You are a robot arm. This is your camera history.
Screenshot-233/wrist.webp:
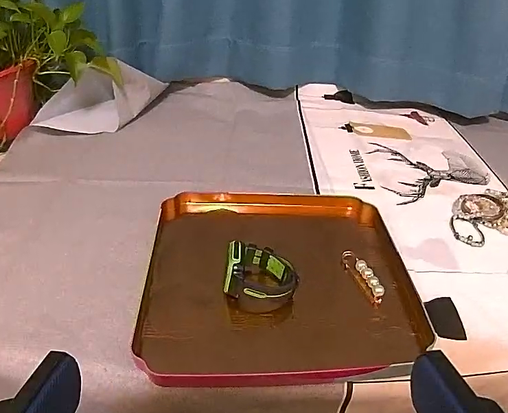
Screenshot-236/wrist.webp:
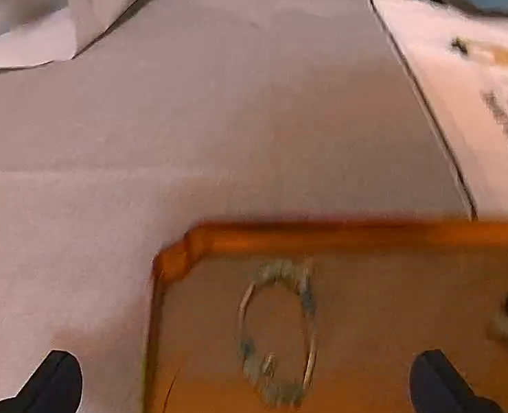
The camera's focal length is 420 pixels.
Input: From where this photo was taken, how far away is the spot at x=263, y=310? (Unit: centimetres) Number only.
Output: 20.1
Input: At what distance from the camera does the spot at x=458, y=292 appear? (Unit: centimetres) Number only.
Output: 20.7
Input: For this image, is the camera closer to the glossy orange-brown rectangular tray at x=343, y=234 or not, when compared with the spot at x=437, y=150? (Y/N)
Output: Y
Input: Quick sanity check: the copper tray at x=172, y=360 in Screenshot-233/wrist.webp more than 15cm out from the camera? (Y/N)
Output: Y
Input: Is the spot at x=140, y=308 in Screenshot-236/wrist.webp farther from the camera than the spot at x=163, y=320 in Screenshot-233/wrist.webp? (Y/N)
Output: N
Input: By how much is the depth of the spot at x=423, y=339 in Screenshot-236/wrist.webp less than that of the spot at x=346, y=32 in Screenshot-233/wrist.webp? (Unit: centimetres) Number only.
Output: 62.0
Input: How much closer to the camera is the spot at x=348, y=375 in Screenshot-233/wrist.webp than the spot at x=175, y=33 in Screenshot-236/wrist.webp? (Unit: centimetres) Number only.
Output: 10.5
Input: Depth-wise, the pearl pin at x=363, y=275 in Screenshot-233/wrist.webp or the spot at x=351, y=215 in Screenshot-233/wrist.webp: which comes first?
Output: pearl pin at x=363, y=275 in Screenshot-233/wrist.webp
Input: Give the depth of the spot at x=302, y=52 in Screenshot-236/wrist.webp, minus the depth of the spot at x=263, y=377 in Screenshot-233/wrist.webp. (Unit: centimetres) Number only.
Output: 7.9
